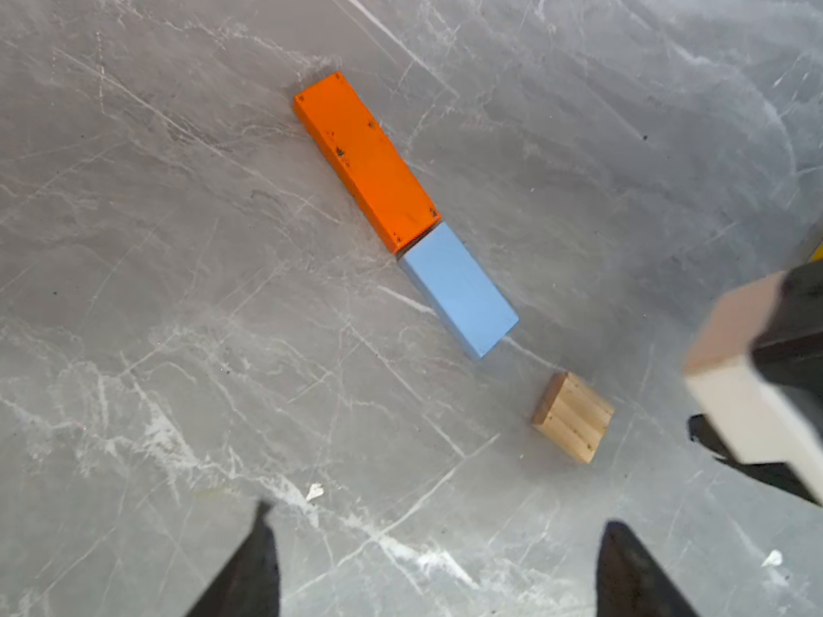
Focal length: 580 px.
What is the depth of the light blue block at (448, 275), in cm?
27.4
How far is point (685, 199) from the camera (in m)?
0.36
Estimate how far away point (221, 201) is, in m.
0.28
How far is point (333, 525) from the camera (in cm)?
25.5
